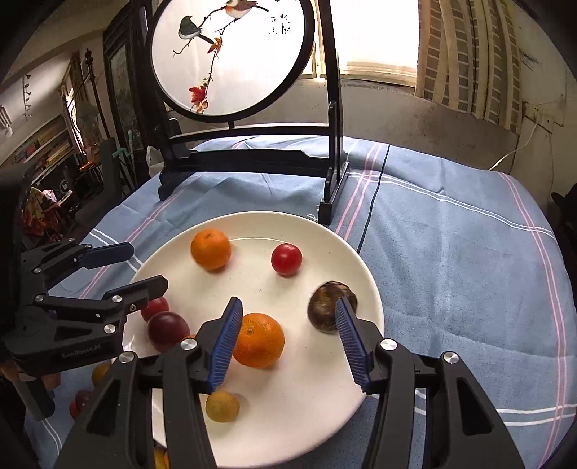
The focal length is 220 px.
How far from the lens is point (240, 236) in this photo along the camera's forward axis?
0.256 meters

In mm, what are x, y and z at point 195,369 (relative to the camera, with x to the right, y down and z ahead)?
(-33, 43, 64)

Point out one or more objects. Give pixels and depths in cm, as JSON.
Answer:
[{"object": "small yellowish fruit", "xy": [222, 407], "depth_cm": 11.8}, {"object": "big orange", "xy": [210, 250], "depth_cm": 21.7}, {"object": "wrinkled brown passion fruit", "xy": [326, 307], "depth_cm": 16.7}, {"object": "white plate", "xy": [296, 426], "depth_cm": 11.6}]

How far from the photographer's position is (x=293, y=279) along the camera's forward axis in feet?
0.715

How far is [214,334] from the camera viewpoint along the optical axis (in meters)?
0.084

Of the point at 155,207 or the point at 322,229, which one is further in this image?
the point at 155,207

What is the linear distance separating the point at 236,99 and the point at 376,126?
0.745 meters

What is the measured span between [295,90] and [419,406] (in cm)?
110.0

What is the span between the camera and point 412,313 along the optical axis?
18.0 cm

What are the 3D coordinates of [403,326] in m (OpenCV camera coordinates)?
(0.103, 0.074, 0.174)

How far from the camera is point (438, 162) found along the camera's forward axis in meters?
0.375

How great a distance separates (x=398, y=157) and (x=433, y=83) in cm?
45.2

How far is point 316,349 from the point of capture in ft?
0.543

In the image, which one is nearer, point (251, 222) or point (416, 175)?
point (251, 222)

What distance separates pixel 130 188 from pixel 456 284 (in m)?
2.136

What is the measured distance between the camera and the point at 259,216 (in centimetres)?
25.5

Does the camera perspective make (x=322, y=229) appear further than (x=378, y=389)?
Yes

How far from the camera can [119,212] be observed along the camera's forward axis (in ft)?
1.223
